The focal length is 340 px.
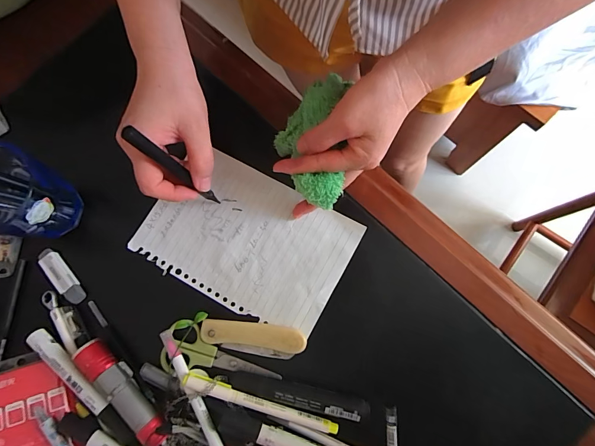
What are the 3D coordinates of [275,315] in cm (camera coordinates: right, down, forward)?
(-2.2, 9.1, 34.0)

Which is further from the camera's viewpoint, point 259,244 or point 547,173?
point 547,173

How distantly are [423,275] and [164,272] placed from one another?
263mm

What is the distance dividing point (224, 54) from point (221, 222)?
0.206 metres

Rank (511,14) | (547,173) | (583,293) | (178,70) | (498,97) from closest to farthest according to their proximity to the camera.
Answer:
(511,14) → (178,70) → (583,293) → (498,97) → (547,173)

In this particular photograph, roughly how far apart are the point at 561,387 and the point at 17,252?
0.553m

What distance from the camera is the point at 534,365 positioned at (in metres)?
0.323

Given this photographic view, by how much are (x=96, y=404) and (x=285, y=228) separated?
0.770ft

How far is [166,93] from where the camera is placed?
0.282m

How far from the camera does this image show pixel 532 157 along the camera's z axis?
137.2 centimetres

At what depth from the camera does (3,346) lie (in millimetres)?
341

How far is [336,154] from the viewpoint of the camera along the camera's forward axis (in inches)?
11.92

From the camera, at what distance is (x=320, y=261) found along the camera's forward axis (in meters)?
0.350

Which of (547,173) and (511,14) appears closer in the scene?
(511,14)

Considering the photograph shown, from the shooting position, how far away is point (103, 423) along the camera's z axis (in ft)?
1.009

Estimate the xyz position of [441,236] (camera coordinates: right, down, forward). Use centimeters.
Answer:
(14.7, 1.4, 35.0)

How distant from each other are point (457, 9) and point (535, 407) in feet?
1.140

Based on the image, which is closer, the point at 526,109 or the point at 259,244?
the point at 259,244

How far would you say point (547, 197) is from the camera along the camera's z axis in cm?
126.2

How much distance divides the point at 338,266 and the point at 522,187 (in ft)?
4.270

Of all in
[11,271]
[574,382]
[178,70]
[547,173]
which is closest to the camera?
[178,70]

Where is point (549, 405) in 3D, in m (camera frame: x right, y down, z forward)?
(0.230, 0.167, 0.315)

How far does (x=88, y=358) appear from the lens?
1.015ft
